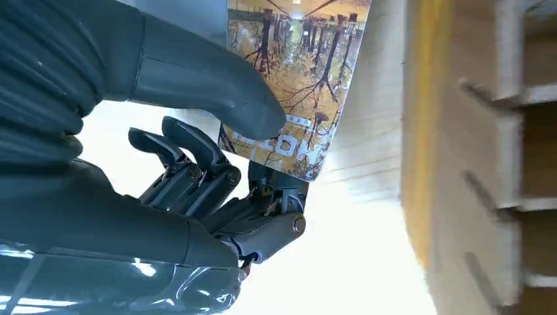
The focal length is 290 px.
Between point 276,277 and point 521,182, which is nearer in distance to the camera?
point 521,182

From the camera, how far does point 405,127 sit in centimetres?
15.3

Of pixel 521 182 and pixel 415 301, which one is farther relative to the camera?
pixel 415 301

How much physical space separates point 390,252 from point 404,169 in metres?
0.073

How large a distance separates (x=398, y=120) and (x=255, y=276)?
163mm

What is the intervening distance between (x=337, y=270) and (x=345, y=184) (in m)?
0.080

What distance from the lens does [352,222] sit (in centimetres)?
19.2

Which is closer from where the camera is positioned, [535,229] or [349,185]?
[535,229]

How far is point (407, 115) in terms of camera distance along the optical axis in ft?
0.484

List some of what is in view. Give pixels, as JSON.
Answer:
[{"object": "card", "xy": [296, 85]}]

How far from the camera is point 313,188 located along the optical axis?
0.596 ft

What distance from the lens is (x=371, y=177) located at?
17.3 centimetres

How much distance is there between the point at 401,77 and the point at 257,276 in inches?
7.09

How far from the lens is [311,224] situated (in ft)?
0.643

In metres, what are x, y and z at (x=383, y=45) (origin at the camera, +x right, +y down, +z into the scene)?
(0.050, -0.055, 0.137)

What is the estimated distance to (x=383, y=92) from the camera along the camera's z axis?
0.148m

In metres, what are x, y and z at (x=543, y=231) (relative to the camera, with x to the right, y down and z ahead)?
(0.060, 0.017, 0.064)

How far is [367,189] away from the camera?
178 millimetres
